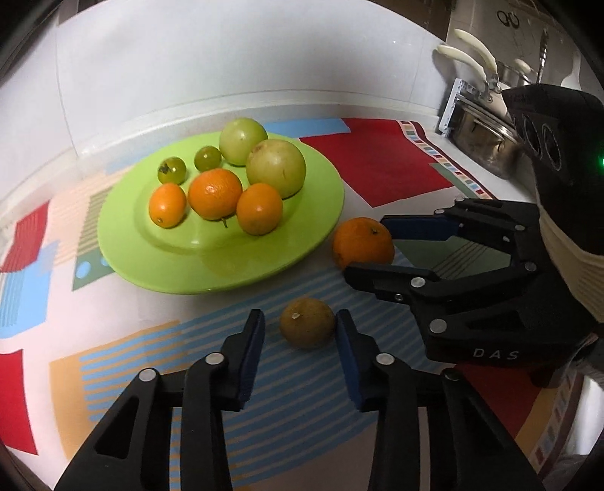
Determine whether the steel pot at (483, 147) or point (221, 406) is closer to the camera. Tell me briefly. The closer one is point (221, 406).
How far is the steel pot at (483, 147) away from the small brown-green fruit at (308, 328) (millimeters)? Tell me briefly. approx 537 millimeters
The small brown-green fruit at (308, 328) — depth (millimeters)? Tell me briefly. It's roughly 108 millimeters from the lens.
